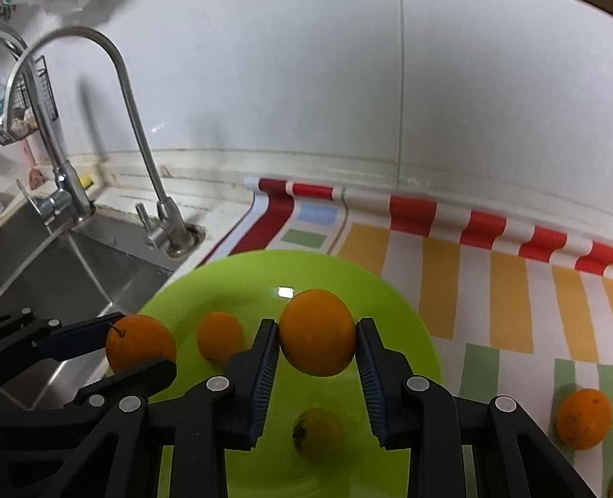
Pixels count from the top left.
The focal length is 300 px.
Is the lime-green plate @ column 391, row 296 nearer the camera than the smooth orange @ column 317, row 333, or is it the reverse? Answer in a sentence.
Between the lime-green plate @ column 391, row 296 and the smooth orange @ column 317, row 333, the one closer to the camera is the smooth orange.
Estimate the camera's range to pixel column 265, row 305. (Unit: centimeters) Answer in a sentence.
In camera coordinates, pixel column 265, row 305 has a depth of 22.2 cm.
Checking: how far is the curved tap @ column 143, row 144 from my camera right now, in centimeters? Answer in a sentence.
In this image, the depth of the curved tap @ column 143, row 144 is roughly 24.2 cm.
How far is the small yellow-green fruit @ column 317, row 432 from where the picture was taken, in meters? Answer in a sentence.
In this image, the depth of the small yellow-green fruit @ column 317, row 432 is roughly 0.128 m.
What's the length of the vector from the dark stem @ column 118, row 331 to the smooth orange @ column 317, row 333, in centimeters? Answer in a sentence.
The real-world distance between the dark stem @ column 118, row 331 and the smooth orange @ column 317, row 333 is approximately 10.3 cm.
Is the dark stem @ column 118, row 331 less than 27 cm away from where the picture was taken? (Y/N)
Y
